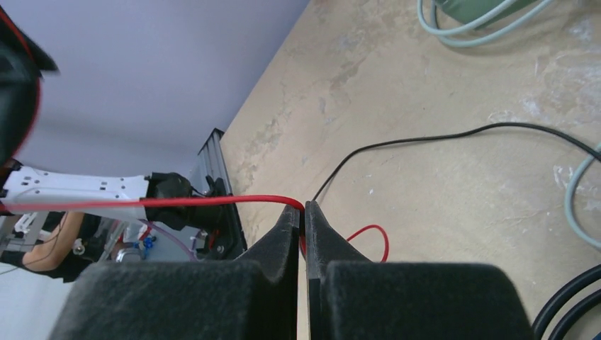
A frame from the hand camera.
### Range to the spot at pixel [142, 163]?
82.1 cm

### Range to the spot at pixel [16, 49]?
23.3 cm

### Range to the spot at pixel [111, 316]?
3.0 cm

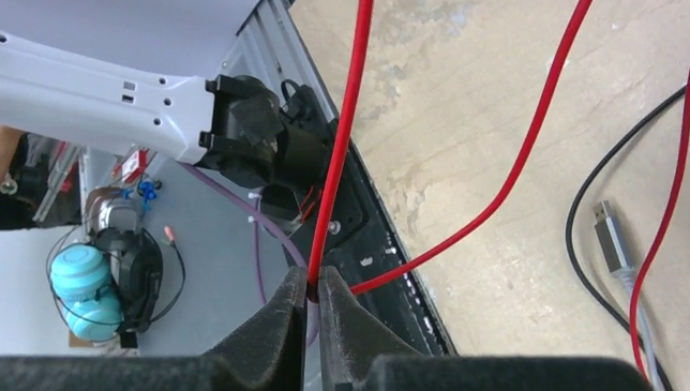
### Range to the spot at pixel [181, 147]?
37.6 cm

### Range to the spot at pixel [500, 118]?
38.2 cm

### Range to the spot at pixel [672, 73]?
30.7 cm

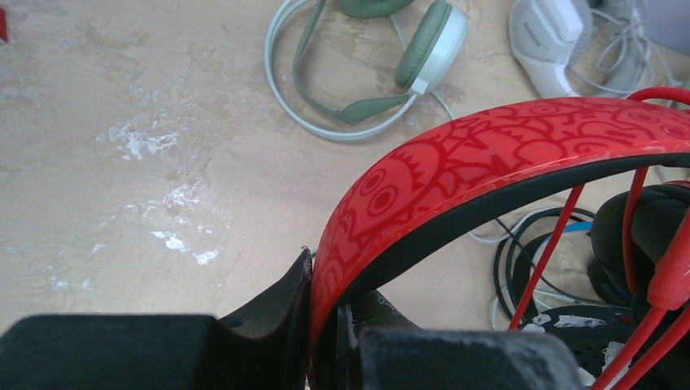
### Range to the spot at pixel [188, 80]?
39.5 cm

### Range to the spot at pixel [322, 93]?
42.9 cm

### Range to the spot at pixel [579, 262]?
49.2 cm

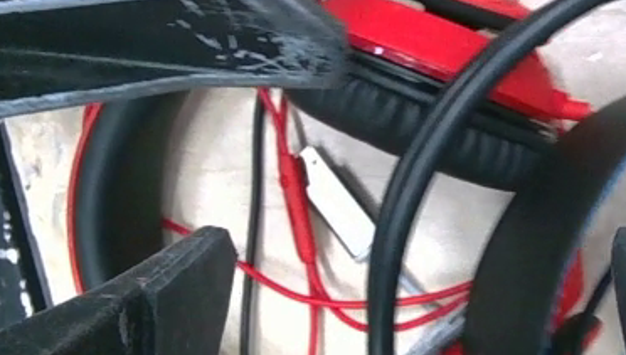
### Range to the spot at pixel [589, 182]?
14.4 cm

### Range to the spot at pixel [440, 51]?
18.9 cm

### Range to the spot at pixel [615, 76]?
25.0 cm

